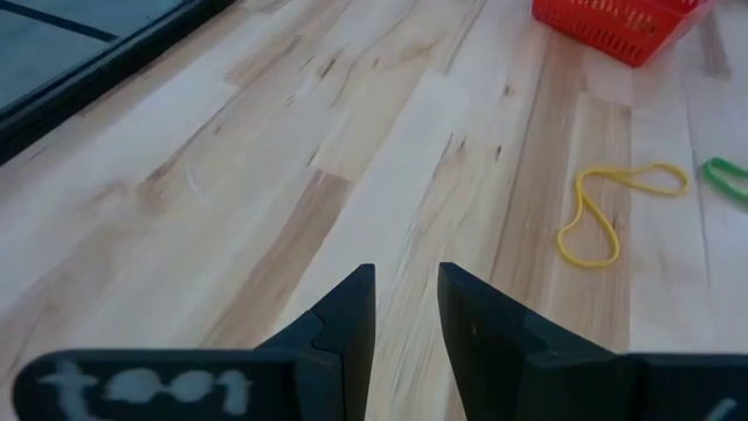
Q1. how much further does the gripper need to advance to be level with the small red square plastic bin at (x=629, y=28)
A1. About 27.8 cm, forward only.

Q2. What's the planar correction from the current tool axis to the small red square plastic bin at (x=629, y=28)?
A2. It's 21.6 cm right and 9.8 cm up in the gripper's frame.

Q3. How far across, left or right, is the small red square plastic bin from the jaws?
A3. 21.6 cm right, more or less.

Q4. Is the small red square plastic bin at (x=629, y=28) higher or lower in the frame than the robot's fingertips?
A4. In the frame, the small red square plastic bin at (x=629, y=28) appears higher than the robot's fingertips.

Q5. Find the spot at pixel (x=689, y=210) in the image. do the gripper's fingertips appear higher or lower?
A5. The gripper's fingertips are lower in the image.

